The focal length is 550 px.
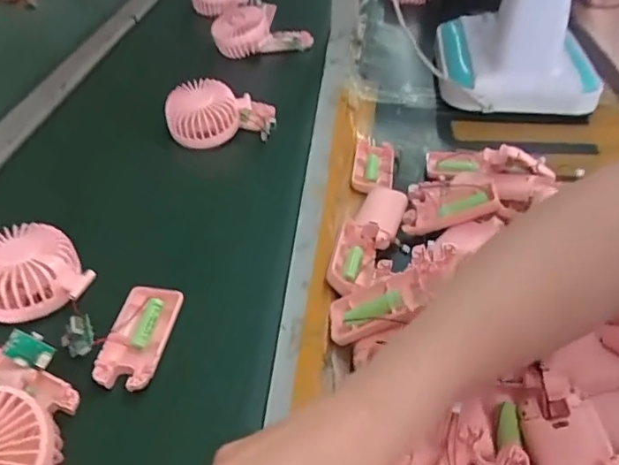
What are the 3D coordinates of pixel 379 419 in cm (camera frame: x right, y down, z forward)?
(3.2, 8.5, 25.0)

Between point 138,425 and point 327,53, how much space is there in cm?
60.2

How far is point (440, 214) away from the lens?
52.7 cm

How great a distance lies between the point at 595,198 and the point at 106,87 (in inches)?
20.56

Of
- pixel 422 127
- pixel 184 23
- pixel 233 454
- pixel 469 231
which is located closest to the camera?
pixel 233 454

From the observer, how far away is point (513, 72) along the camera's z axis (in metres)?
0.758

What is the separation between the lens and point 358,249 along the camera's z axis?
512 mm

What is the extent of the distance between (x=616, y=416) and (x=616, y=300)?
0.105 m

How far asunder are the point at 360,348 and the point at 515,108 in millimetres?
395

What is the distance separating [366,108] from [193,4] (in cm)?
46.5

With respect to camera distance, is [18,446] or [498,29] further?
[498,29]

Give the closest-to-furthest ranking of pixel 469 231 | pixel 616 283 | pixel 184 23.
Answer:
1. pixel 616 283
2. pixel 469 231
3. pixel 184 23

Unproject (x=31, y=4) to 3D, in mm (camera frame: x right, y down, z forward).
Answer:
(-534, -437, 1031)

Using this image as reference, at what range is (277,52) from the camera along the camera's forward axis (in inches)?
32.24

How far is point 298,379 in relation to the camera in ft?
1.349

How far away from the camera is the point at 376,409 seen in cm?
24.9

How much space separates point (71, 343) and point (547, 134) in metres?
0.554

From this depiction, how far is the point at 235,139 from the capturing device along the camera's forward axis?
26.83 inches

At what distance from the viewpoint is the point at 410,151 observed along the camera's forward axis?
2.185ft

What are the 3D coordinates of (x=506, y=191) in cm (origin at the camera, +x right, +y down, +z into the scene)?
(19.0, -4.0, 53.3)

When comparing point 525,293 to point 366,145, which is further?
point 366,145

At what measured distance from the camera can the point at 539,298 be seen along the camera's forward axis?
0.307 metres

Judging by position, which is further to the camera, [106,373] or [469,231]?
[469,231]
